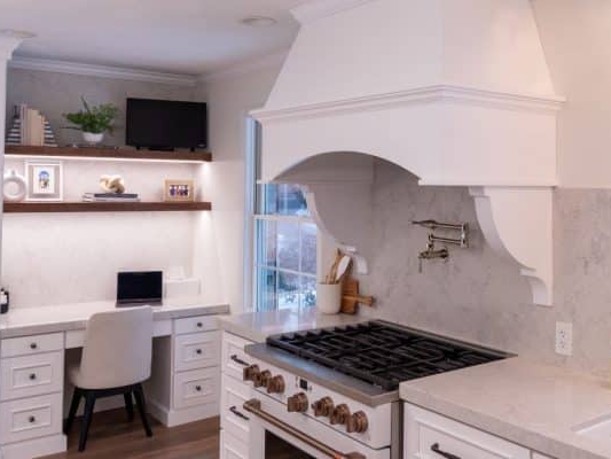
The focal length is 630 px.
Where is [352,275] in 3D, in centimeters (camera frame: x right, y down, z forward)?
(24, 24, 323)

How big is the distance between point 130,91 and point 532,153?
320 cm

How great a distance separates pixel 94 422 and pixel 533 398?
10.7ft

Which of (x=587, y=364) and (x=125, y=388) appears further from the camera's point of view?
(x=125, y=388)

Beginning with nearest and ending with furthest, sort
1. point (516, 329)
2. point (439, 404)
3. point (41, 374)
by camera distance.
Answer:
point (439, 404), point (516, 329), point (41, 374)

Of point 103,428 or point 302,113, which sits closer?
point 302,113

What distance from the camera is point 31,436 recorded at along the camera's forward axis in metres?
3.70

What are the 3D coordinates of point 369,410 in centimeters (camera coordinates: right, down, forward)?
(20, 57, 201)

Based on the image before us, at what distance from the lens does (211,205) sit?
4.63m

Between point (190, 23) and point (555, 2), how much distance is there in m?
1.73

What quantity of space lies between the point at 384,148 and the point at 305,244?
169 cm

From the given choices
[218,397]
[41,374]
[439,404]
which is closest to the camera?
[439,404]

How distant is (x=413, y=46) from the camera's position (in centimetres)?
217

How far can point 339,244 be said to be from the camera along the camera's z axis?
120 inches

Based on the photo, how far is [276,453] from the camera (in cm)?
245

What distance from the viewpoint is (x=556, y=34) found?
89.9 inches

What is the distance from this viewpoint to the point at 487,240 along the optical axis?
2.23 metres

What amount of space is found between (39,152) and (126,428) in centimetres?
188

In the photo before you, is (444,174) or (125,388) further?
(125,388)

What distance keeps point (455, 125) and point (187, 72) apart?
2966 mm

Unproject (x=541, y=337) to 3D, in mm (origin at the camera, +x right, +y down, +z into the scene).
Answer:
(866, 397, 2329)

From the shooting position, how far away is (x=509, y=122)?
7.20 feet

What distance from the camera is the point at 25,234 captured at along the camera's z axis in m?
4.23
